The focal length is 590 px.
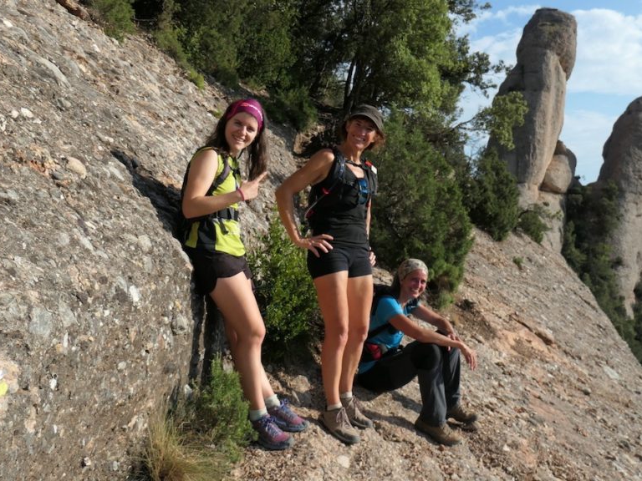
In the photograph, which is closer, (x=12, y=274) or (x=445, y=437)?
(x=12, y=274)

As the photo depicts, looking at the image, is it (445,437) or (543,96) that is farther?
(543,96)

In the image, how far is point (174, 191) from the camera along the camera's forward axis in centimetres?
452

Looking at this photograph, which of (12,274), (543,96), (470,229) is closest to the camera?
(12,274)

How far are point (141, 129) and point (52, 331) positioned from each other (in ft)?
10.3

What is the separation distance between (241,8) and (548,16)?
67.4ft

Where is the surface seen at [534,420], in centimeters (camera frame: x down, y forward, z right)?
(195, 637, 231)

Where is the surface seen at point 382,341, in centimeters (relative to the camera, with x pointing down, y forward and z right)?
(89, 517, 54)

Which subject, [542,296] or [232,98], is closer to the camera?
[232,98]

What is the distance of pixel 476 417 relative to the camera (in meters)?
5.41

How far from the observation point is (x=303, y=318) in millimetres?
4901

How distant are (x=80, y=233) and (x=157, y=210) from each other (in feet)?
2.82

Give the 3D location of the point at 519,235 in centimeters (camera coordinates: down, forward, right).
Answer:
(-16, 1782, 601)

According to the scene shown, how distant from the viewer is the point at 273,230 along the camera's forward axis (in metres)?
5.10

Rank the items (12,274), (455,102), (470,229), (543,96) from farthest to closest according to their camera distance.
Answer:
(543,96)
(455,102)
(470,229)
(12,274)

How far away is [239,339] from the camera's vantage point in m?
3.82

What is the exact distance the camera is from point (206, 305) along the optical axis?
4.02 meters

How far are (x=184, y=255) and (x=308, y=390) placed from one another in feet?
5.60

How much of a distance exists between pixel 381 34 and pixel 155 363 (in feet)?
38.1

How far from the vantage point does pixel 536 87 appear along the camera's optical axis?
90.1 feet

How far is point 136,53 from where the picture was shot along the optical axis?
8578 mm

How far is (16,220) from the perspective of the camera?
2.91m

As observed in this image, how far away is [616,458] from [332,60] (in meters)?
12.4
